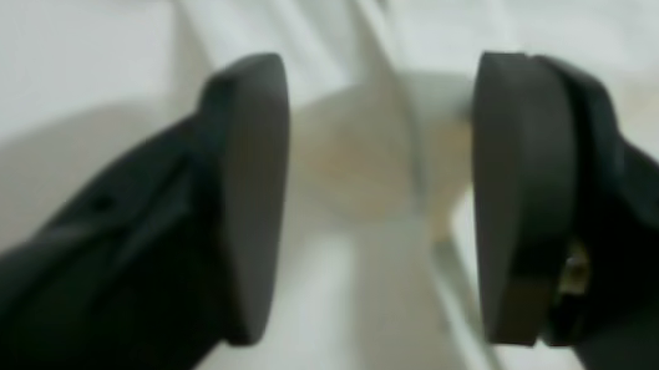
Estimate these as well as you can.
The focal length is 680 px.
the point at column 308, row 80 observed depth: 130mm
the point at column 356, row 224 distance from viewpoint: 145mm
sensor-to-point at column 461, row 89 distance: 125mm
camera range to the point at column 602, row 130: 83mm
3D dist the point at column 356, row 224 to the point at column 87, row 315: 77mm
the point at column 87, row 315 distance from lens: 75mm
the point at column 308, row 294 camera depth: 160mm
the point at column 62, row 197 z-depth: 159mm
